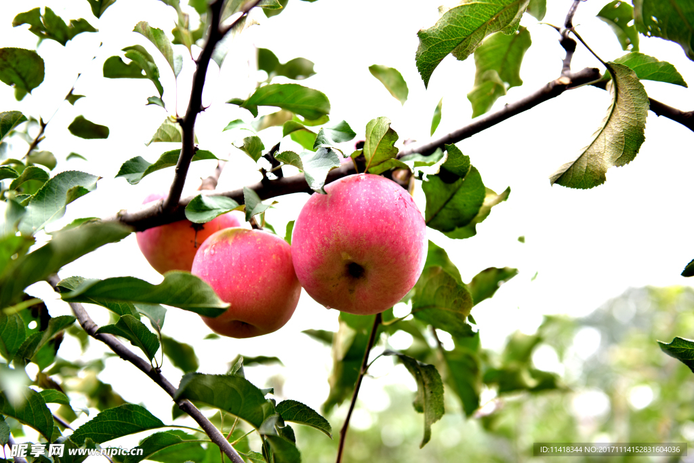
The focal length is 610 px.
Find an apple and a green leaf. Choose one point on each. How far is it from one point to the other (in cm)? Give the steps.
Apple: pixel (359, 244), depth ≈ 35.6 cm
Green leaf: pixel (153, 294), depth ≈ 28.2 cm
Gap in the image plane ≈ 9.9 cm
Depth gap = 35.6 − 28.2 = 7.4 cm
Distance = √(gap in the image plane² + depth gap²) = √(9.9² + 7.4²) = 12.4 cm
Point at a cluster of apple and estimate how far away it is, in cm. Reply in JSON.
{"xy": [318, 259], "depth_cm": 36.5}
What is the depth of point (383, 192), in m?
0.36
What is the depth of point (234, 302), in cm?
39.9
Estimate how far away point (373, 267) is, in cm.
36.5
